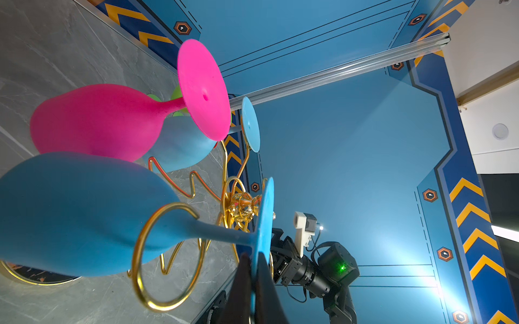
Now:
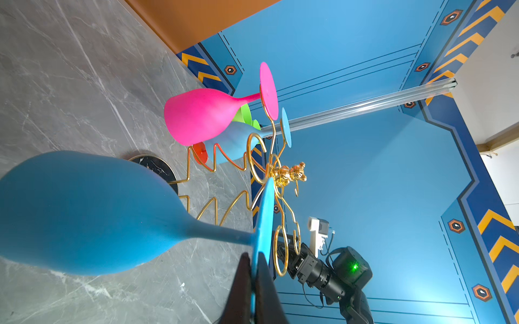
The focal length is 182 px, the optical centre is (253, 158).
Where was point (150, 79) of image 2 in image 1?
[49, 51]
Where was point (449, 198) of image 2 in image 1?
[426, 169]
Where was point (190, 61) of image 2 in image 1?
[121, 16]
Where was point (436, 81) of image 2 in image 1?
[428, 37]
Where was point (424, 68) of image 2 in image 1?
[419, 21]
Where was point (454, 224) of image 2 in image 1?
[428, 194]
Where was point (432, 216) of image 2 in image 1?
[408, 187]
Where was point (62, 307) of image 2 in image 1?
out of view
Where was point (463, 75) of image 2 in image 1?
[458, 29]
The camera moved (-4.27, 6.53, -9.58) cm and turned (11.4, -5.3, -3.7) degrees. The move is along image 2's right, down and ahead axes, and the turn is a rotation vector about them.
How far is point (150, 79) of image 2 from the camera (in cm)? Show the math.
In image 1: (49, 51)
Lens distortion: small, but non-square pixels can throw off triangulation
Depth by eye ≈ 45.7 cm
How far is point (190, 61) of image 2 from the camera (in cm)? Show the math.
In image 1: (121, 16)
Lens distortion: small, but non-square pixels can throw off triangulation
Depth by eye ≈ 61.9 cm
